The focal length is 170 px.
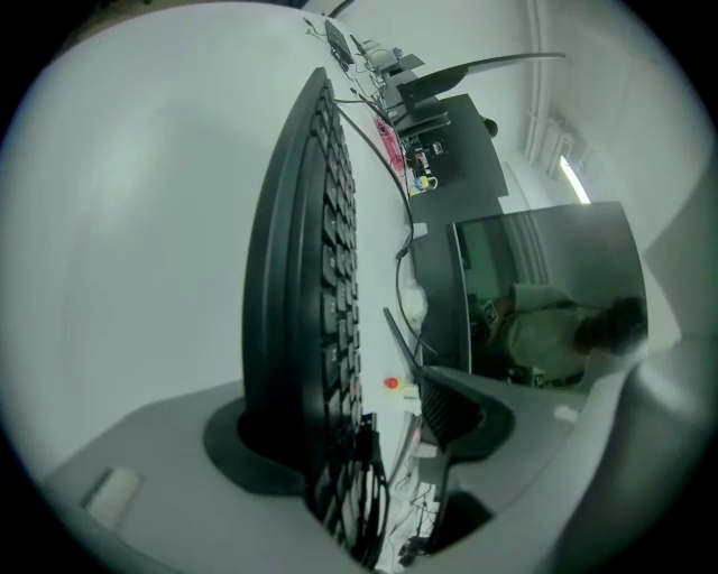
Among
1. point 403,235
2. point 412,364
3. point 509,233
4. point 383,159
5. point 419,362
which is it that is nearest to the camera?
point 383,159

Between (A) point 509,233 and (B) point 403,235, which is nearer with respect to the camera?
(A) point 509,233

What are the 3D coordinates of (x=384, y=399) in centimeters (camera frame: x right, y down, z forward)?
(3.2, 16.4, 21.9)

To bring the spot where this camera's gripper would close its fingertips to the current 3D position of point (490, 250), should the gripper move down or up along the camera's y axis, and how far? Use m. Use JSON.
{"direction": "up", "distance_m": 0.113}

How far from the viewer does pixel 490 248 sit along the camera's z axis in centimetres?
23.1

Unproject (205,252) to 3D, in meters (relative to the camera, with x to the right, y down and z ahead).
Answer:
(-0.087, -0.019, 0.073)

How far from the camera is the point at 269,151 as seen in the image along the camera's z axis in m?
0.110

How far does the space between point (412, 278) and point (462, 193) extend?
0.880ft

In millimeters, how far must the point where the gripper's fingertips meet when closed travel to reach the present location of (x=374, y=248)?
183

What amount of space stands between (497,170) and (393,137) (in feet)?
2.072

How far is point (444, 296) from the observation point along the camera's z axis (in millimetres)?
353

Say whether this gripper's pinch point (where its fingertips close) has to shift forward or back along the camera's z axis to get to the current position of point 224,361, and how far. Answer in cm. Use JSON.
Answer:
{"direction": "back", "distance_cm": 3.5}

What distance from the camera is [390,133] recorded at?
41.2 centimetres

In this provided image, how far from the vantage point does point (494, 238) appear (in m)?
0.228

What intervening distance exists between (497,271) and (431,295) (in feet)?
0.543

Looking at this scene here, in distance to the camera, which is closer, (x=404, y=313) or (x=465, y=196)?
(x=404, y=313)

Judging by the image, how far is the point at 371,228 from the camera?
0.842 feet

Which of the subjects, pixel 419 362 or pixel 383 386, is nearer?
pixel 383 386

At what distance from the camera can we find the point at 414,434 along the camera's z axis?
0.901ft

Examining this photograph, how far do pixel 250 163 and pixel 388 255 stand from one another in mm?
245

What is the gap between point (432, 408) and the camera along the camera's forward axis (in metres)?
0.100

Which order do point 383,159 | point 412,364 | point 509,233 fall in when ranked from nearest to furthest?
point 383,159, point 509,233, point 412,364

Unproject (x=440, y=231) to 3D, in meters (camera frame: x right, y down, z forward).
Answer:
(0.196, -0.141, 0.390)

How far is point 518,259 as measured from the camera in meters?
0.204

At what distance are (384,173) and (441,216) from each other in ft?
0.595

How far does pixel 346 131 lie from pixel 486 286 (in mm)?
348

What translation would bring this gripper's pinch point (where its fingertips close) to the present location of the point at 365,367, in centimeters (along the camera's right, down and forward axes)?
(-0.4, 4.1, 8.0)
